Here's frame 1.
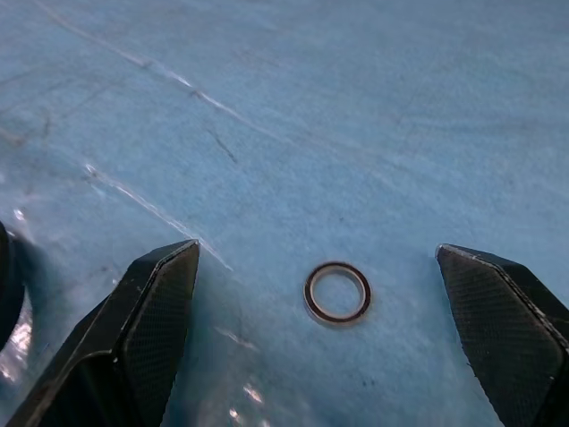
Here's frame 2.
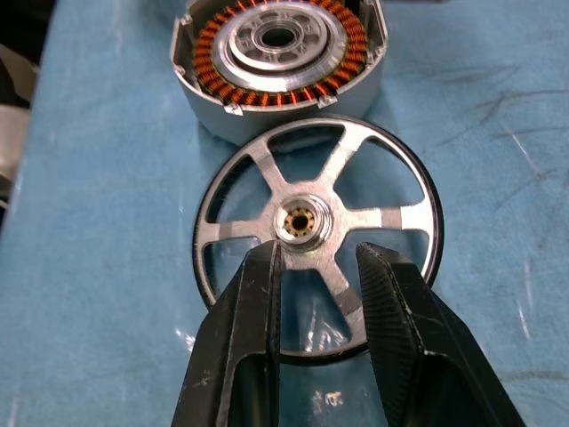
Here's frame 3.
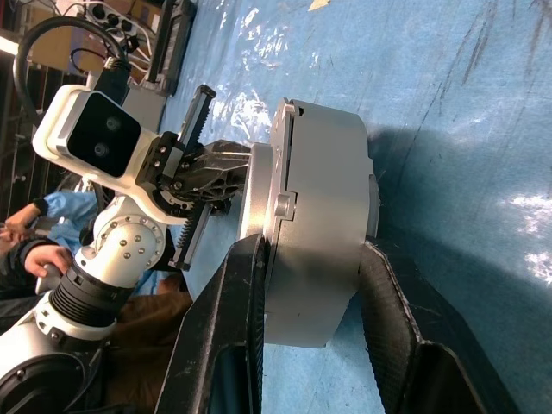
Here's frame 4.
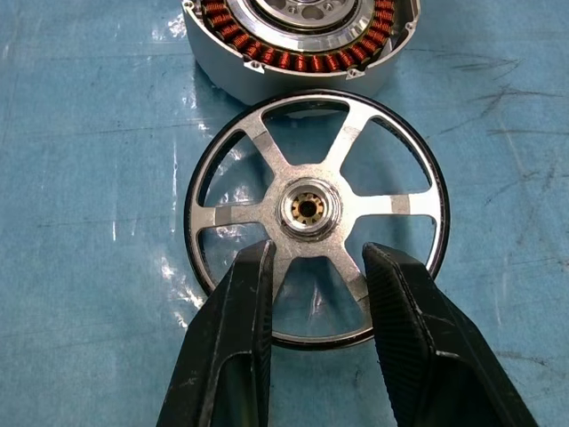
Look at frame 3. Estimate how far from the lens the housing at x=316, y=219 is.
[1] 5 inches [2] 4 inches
2
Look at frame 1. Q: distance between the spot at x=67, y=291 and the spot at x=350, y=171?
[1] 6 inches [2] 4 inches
2
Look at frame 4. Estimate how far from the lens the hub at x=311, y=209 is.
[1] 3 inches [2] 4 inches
2
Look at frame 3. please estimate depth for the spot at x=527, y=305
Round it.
3 inches
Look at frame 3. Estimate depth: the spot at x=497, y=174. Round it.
4 inches
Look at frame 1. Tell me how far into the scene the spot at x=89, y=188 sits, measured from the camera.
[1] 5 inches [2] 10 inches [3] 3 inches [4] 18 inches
1
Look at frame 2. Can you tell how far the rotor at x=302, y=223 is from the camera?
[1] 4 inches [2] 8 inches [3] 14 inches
1
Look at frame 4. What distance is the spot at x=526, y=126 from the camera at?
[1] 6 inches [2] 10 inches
1
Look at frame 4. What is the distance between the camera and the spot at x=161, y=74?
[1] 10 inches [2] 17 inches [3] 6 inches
3
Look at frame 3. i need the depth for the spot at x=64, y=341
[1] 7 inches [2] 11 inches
2
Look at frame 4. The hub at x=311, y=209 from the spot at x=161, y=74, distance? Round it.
4 inches
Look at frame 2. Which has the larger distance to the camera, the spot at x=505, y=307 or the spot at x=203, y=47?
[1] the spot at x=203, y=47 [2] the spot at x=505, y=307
1
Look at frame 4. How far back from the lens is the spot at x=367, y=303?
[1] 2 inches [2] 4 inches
2
